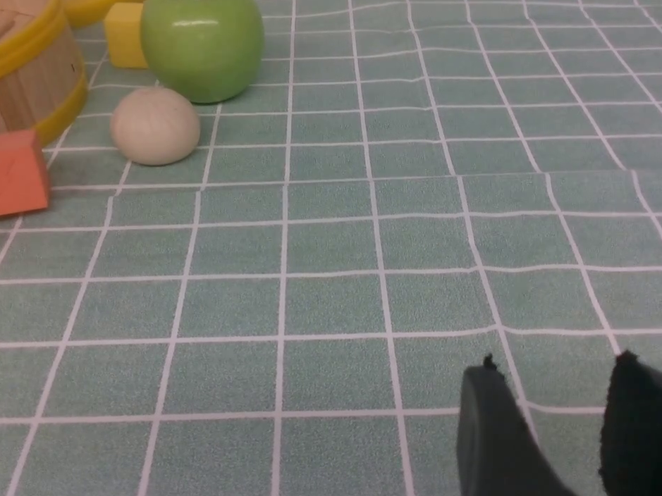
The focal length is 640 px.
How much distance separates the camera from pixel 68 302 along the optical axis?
1.005 ft

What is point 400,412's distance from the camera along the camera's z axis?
248mm

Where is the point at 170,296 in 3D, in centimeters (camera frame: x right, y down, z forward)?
(-7.8, 2.3, 30.6)

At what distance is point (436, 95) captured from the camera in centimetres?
42.5

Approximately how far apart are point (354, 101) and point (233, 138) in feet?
0.281

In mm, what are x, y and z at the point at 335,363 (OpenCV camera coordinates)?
(2, 49, 268)

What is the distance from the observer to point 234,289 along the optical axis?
0.309m

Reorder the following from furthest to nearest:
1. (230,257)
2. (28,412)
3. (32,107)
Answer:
(32,107)
(230,257)
(28,412)

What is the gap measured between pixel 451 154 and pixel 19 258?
245 mm

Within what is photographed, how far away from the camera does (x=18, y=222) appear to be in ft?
1.167

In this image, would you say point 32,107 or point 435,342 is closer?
point 435,342

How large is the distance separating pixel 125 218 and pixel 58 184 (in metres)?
0.060

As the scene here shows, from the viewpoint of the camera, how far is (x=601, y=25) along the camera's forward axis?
48.8cm

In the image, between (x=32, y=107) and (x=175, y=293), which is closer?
(x=175, y=293)

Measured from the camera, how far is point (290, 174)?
378 millimetres

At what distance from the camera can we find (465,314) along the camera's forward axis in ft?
0.927

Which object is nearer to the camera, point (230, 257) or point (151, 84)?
point (230, 257)

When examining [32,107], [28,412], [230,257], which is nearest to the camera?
[28,412]

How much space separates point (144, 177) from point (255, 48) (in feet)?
0.396

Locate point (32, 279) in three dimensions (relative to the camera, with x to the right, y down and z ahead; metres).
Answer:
(-0.152, 0.016, 0.320)

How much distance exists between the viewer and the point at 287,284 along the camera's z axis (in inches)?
12.12

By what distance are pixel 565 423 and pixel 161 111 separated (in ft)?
0.899

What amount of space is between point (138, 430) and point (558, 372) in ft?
0.551
